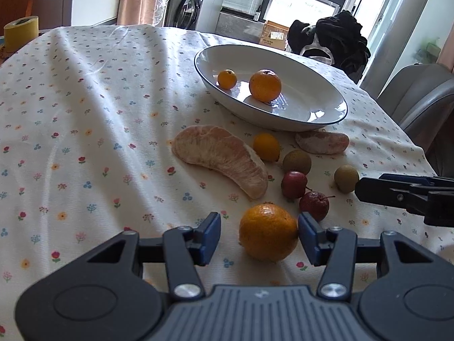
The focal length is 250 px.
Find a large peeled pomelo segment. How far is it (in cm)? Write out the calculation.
Position in the image: (223, 157)
Edges: (180, 132), (267, 180)
Span in the image = √((267 − 180)² + (180 − 132)²) = 99 px
Real span ≈ 8.7 cm
Depth = focal length × real span ÷ span in the image = 250 × 8.7 ÷ 99 = 22.0 cm
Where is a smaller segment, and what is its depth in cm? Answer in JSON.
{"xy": [322, 142], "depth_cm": 26.6}
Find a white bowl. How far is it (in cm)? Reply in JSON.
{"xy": [317, 102], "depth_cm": 34.8}
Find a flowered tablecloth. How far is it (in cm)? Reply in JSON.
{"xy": [96, 122], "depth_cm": 19.2}
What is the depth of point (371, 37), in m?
1.387
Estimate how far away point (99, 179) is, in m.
0.164
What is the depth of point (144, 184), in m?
0.170
